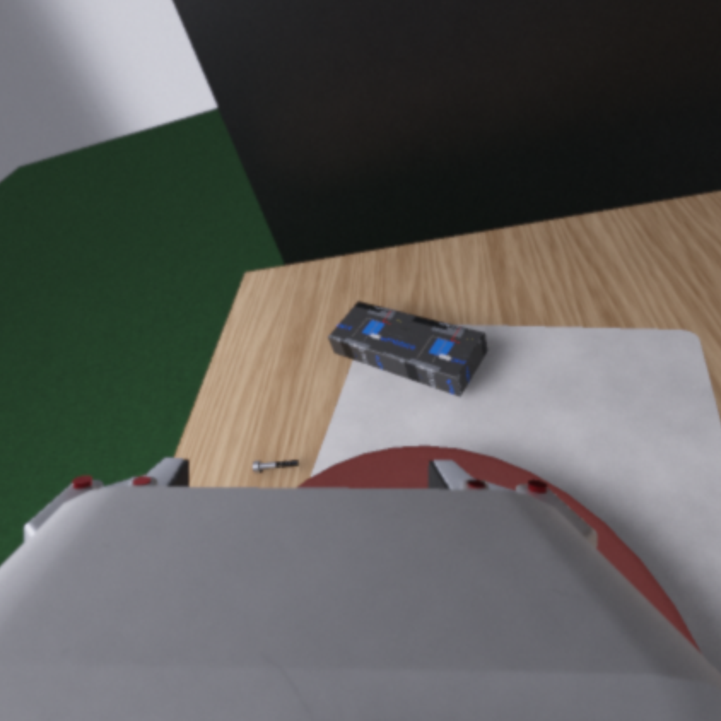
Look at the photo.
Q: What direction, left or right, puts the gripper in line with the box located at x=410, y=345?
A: right
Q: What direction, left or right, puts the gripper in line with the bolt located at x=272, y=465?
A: left
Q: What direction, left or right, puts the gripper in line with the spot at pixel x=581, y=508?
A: right
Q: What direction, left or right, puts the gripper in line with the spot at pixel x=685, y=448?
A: right
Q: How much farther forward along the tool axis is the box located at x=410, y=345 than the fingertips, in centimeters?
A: 23.4cm
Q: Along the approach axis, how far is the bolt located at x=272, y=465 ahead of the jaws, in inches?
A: 8.0in
